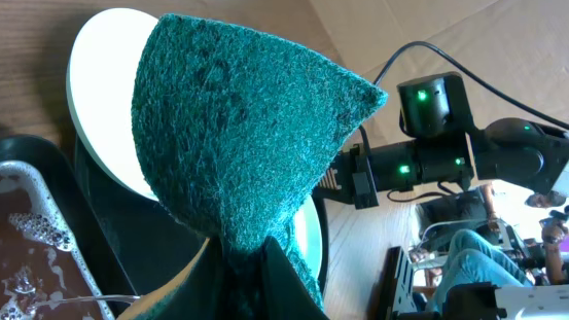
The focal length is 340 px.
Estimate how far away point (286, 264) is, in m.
0.074
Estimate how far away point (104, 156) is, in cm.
25.7
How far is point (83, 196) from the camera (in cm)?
22.7
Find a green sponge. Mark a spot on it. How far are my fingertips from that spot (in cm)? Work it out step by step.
Where the fingertips would meet: at (238, 254), depth ≈ 9.5 cm
Green sponge: at (250, 108), depth ≈ 8.6 cm
Forward = object depth - fingertip depth = 8.6 - 9.5 = -0.9 cm
Right of the fingertips ≈ 0.3 cm
Down from the fingertips ≈ -4.1 cm
Total distance = sqrt(forward^2 + right^2 + down^2) = sqrt((-0.9)^2 + 0.3^2 + (-4.1)^2) = 4.2 cm
